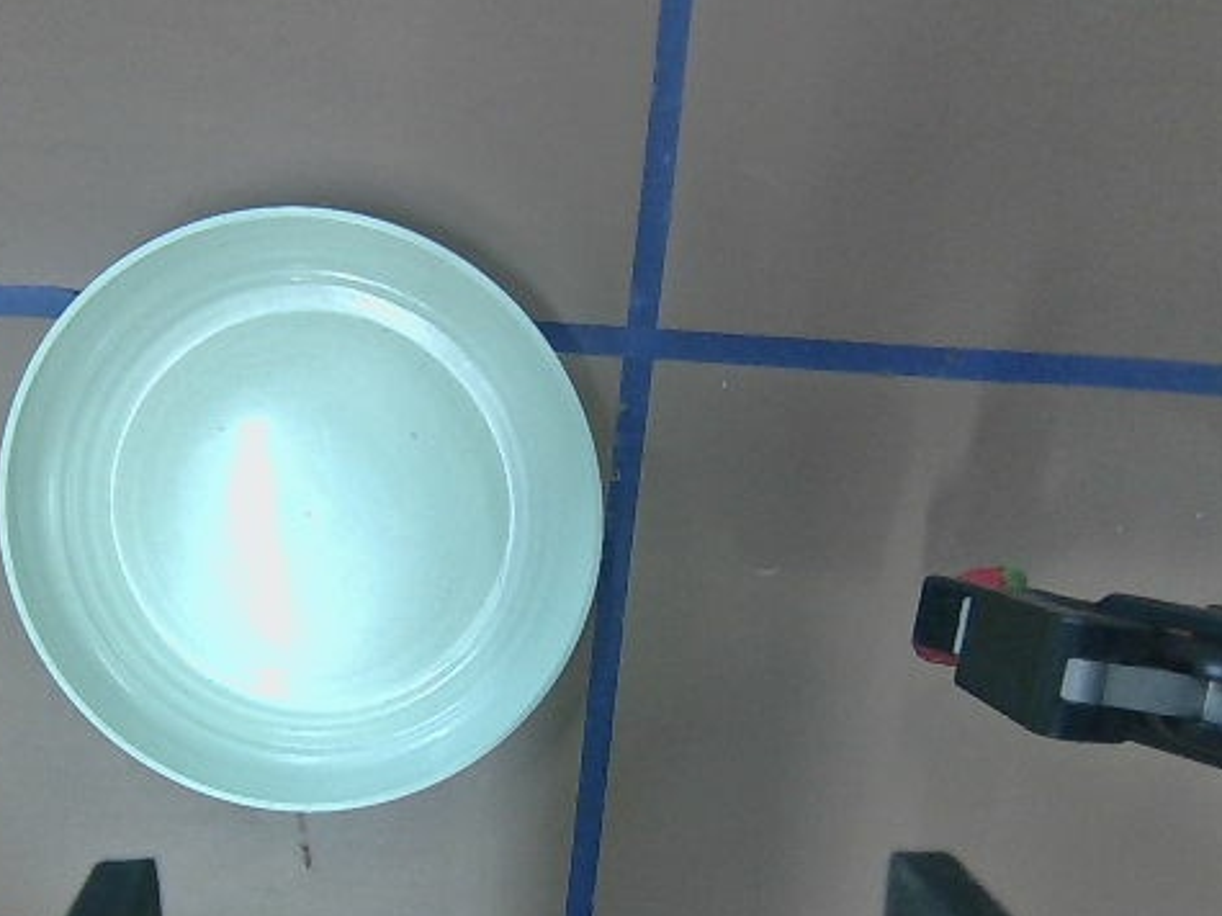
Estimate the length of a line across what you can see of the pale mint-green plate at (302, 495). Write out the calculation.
Actual size ~ 19.6 cm
Edge pixels: (299, 209), (299, 809)
Apparent size = 809 - 209 = 600 px
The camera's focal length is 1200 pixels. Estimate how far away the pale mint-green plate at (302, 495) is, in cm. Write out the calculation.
Distance = focal length * actual size / apparent size = 1200 * 19.6 / 600 = 39.2 cm
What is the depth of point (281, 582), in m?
0.413
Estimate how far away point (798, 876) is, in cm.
43.4
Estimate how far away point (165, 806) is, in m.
0.443
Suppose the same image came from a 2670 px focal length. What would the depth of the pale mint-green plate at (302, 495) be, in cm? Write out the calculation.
Distance = focal length * actual size / apparent size = 2670 * 19.6 / 600 = 87.2 cm
